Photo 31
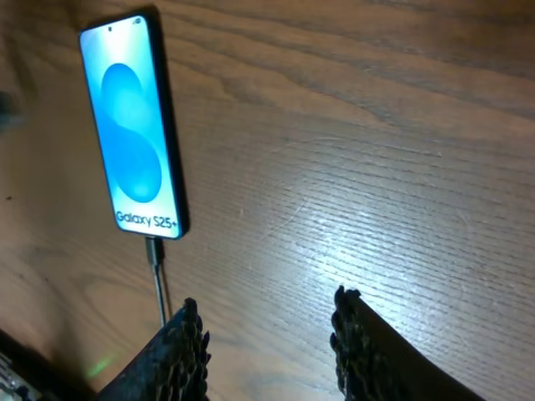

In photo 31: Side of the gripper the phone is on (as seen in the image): left
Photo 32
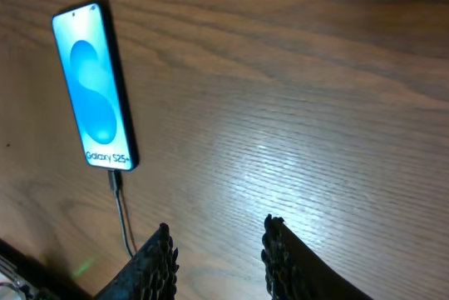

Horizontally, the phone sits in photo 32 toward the left.
